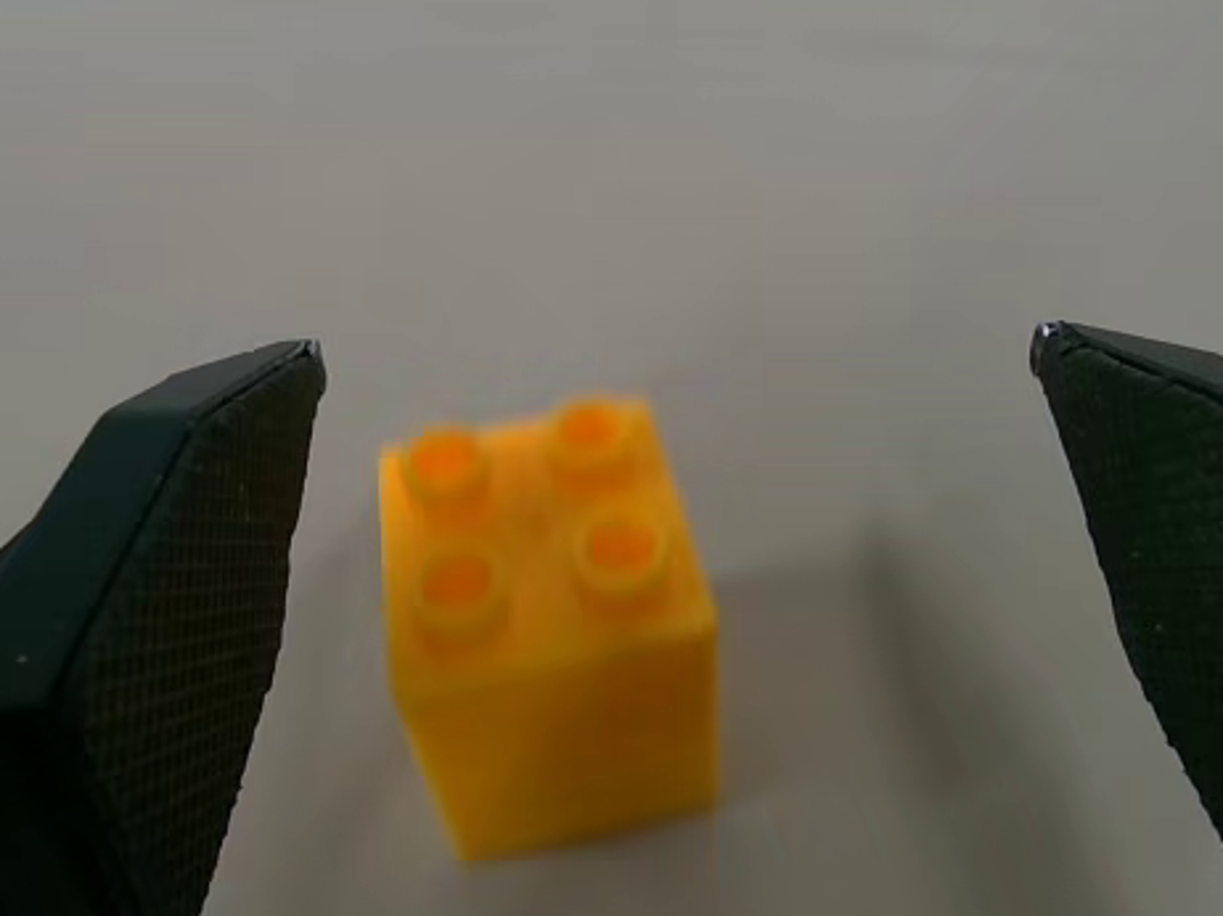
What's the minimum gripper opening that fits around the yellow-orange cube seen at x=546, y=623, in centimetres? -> 3.2 centimetres.
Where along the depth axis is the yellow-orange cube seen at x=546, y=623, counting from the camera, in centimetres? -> 10.4 centimetres.
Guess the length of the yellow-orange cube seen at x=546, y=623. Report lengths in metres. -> 0.048 metres.
